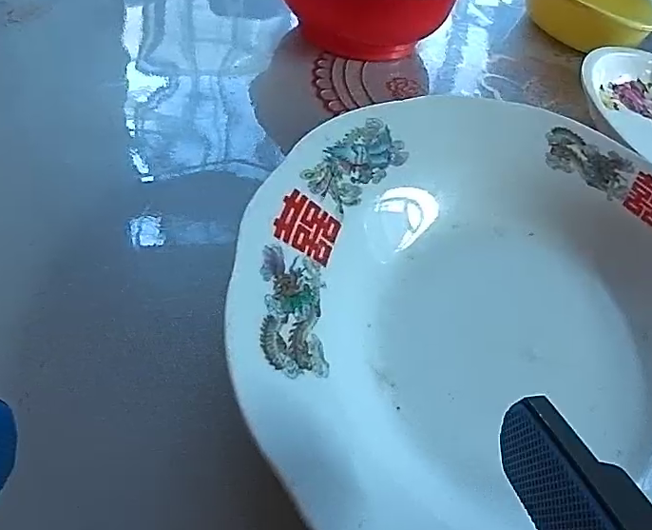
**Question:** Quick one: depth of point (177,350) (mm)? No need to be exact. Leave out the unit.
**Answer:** 178

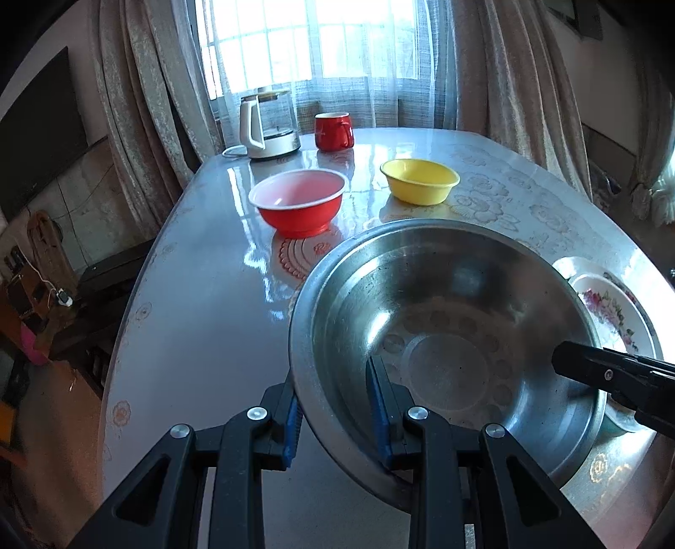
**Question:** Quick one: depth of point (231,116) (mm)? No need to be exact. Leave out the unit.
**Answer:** 756

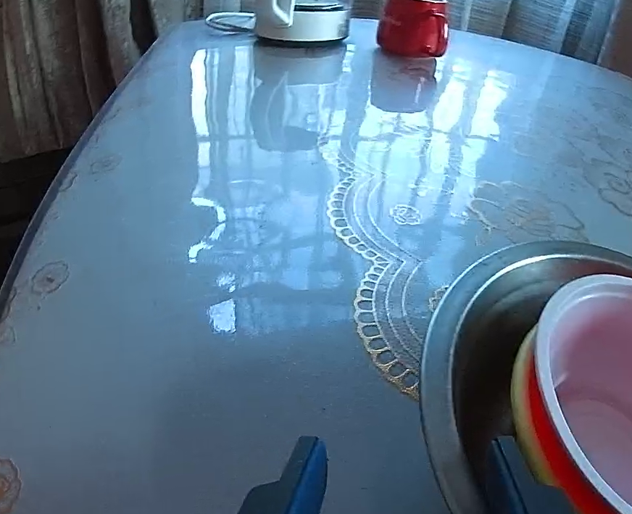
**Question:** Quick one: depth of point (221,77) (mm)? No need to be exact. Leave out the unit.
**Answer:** 451

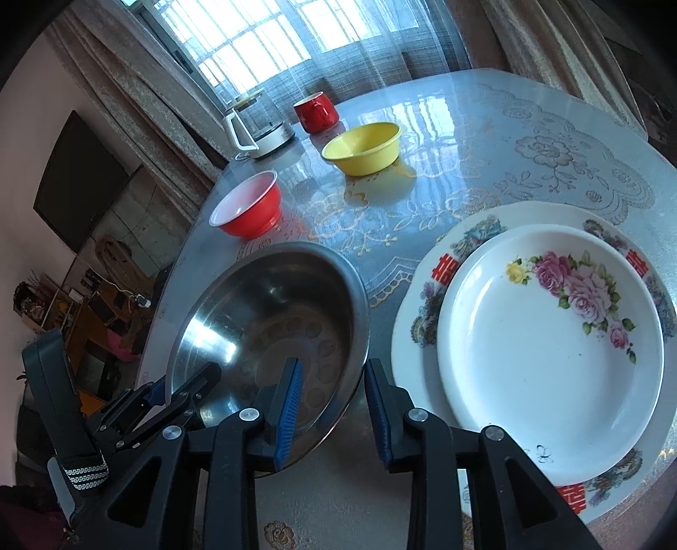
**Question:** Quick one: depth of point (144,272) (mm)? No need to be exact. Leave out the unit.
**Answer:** 1475

